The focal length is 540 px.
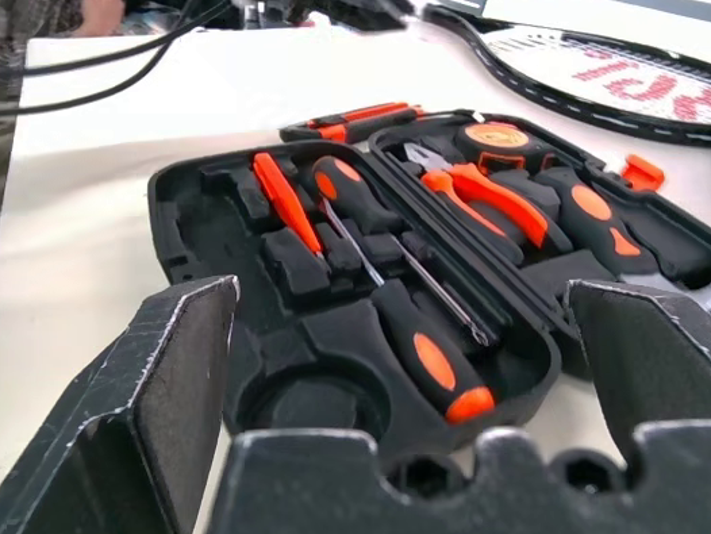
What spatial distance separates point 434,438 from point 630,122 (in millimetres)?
422

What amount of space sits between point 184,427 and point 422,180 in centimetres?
29.1

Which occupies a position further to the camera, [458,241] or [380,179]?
[380,179]

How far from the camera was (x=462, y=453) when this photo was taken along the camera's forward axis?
173mm

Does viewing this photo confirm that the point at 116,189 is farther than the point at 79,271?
Yes

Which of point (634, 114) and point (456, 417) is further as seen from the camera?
point (634, 114)

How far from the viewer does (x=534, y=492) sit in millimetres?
44

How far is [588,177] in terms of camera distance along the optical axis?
0.353 m

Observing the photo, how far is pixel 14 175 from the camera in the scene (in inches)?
15.05

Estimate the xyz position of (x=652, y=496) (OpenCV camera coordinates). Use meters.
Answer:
(0.025, 0.019, 0.043)

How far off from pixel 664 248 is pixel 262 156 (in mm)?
250

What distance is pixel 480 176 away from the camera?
0.342 meters

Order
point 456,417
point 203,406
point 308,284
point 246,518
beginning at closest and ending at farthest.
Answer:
point 246,518, point 203,406, point 456,417, point 308,284

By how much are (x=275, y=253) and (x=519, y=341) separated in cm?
12.8

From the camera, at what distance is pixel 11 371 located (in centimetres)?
24.1

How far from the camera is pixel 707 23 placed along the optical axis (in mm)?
888

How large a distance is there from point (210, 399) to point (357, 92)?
504mm

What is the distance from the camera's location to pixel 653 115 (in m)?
0.525

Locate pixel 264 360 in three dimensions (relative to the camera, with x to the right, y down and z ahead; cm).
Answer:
(-3.8, 3.8, 22.3)

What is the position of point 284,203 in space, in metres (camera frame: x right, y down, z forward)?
(-0.041, -0.038, 0.315)

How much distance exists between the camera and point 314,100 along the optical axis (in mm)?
522

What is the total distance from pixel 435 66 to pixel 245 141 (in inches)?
11.75

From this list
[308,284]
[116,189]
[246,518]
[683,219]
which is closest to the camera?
[246,518]
